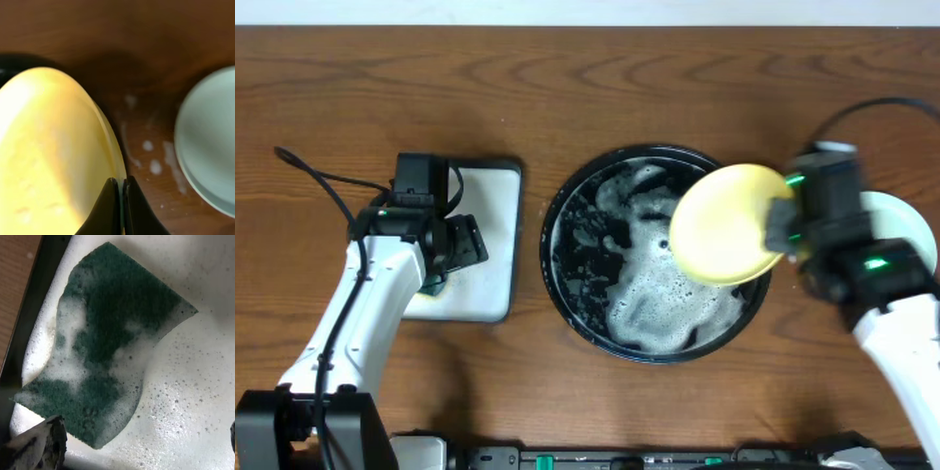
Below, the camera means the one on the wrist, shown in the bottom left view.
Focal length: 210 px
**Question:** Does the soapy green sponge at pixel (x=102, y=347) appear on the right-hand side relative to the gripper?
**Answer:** nope

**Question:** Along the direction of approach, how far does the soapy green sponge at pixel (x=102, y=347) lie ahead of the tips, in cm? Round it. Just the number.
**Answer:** 5

